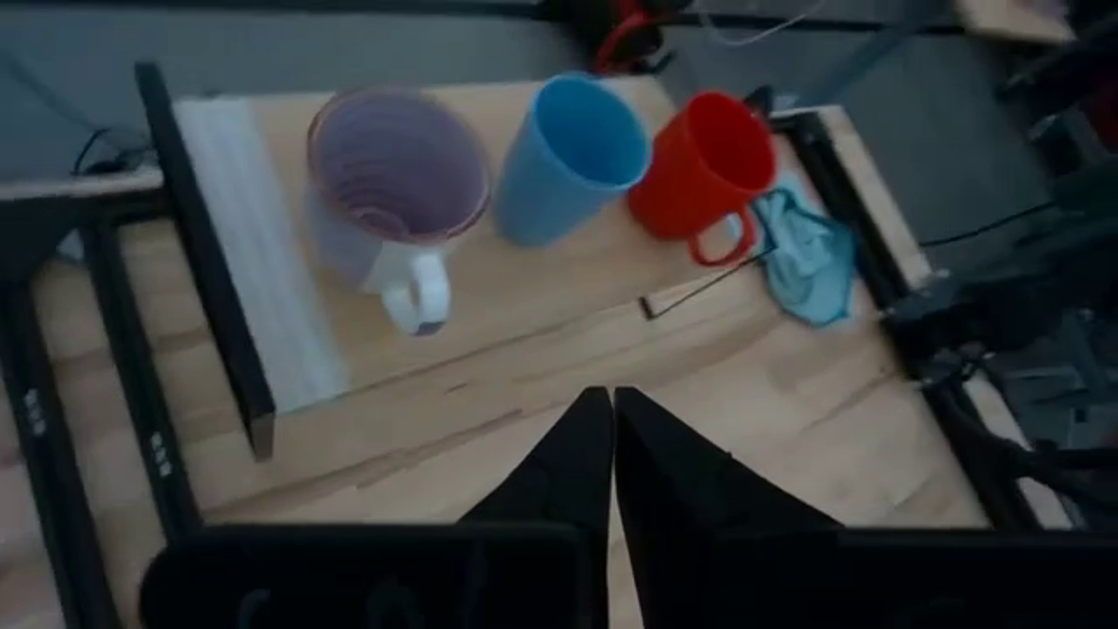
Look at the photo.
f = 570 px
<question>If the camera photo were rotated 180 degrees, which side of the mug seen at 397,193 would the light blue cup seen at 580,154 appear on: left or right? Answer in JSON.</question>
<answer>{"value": "left"}</answer>
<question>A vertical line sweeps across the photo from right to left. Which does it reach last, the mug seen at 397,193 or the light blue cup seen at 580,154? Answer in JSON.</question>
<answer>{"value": "the mug"}</answer>
